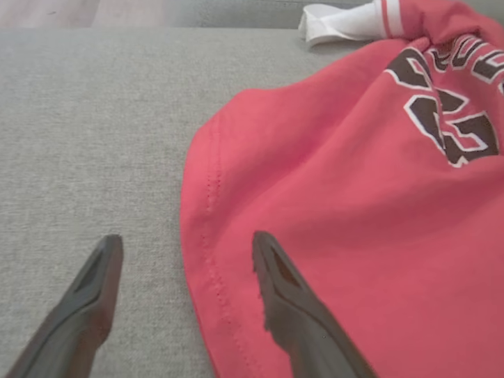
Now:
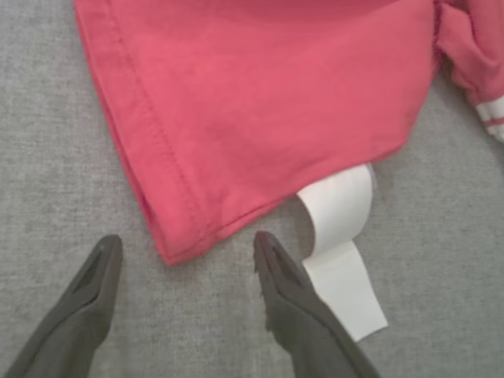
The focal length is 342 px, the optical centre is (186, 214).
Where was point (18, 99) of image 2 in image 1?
[141, 372]
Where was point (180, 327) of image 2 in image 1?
out of view
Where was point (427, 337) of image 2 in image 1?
out of view
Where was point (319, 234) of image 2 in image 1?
out of view
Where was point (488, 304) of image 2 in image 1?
out of view
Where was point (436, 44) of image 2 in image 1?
out of view
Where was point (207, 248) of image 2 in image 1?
out of view
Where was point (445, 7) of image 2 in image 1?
out of view
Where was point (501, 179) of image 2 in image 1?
out of view
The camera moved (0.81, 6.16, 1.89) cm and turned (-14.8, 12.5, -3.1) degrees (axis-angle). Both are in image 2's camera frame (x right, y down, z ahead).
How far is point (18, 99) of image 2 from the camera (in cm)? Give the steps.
Same point in image 1: (141, 372)
Lens distortion: small
Without the rotation = (141, 372) rotated by (14.8, -12.5, 3.1) degrees = (62, 275)
Disparity in y = 275 - 99 = 176 px
Pixels from centre = 275 - 214 = 61 px
Depth = (focal length · move down - pixels from centre · move ahead) / disparity = (342 · 6.16 - 61 · 1.89) / 176 = (2106.72 - 115.29) / 176 = 1991.43 / 176 = 11.3 cm
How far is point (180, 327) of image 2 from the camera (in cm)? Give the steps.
Same point in image 1: out of view, so can't triangulate
Depth ≈ 10.6 cm
